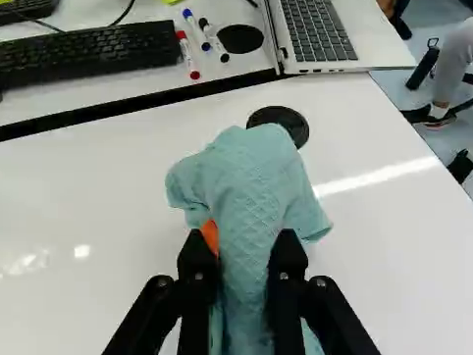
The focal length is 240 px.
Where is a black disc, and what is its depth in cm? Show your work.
Location: (286, 117)
Edges: (254, 112), (308, 134)
Apparent size = √((308 - 254)² + (134 - 112)²) = 58 px
True size ≈ 8.5 cm
Depth = focal length × true size / apparent size = 240 × 8.5 / 58 = 35.2 cm
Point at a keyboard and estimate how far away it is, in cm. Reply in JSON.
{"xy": [319, 35], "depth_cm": 41.3}
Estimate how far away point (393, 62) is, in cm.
38.4
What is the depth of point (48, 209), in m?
0.28
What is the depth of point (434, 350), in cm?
21.3
